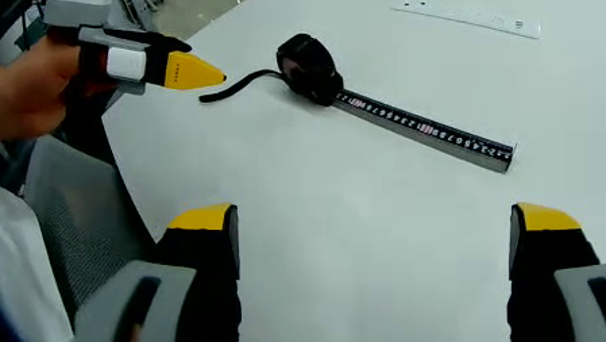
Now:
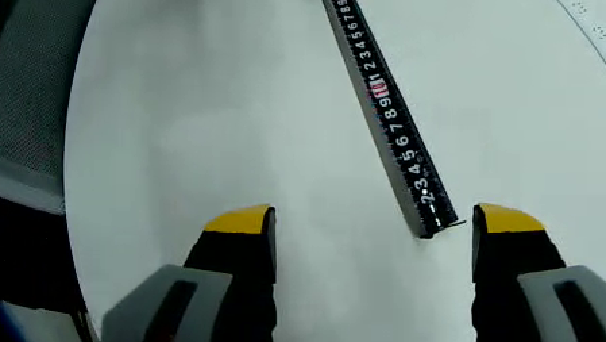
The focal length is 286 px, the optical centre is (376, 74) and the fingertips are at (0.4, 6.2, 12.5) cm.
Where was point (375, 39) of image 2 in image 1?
[402, 109]
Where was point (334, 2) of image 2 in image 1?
[359, 108]
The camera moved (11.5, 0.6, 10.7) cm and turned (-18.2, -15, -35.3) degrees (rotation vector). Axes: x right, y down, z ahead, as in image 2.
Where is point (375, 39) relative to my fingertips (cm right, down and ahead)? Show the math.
Same point in image 1: (402, 109)
Lens distortion: small
With the camera's turn undone = (402, 109) rotated by (18.2, 15, 35.3) degrees = (478, 55)
Shift in x = 478 - 375 = 103 px
Pixels from centre = 478 - 376 = 102 px
Depth = (focal length * move right - pixels from centre * move ahead) / shift = (286 * 11.5 - 102 * 10.7) / 103 = (3289 - 1091.4) / 103 = 2197.6 / 103 = 21.3 cm
Right of the camera = (x - centre x) * depth / focal length = (375 - 376) * 21.3 / 286 = -0.1 cm
Down from the camera = (y - centre y) * depth / focal length = (39 - 74) * 21.3 / 286 = -2.6 cm
From the fingertips = (right, down, depth) - fingertips = (-0.1, -2.6, 21.3) - (0.4, 6.2, 12.5) = (-0.5, -8.8, 8.8) cm
If I closed now, would that point be between the fingertips? no
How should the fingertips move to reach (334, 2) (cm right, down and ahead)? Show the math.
Same point in image 1: (359, 108)
Lens distortion: small
With the camera's turn undone = (359, 108) rotated by (18.2, 15, 35.3) degrees = (442, 28)
Shift in x = 442 - 334 = 108 px
Pixels from centre = 442 - 376 = 66 px
Depth = (focal length * move right - pixels from centre * move ahead) / shift = (286 * 11.5 - 66 * 10.7) / 108 = (3289 - 706.2) / 108 = 2582.8 / 108 = 23.9 cm
Right of the camera ≈ -3.6 cm
Down from the camera ≈ -6.3 cm
From the fingertips = (right, down, depth) - fingertips = (-3.6, -6.3, 23.9) - (0.4, 6.2, 12.5) = (-4.0, -12.5, 11.4) cm
If I closed now, would that point be between the fingertips? no
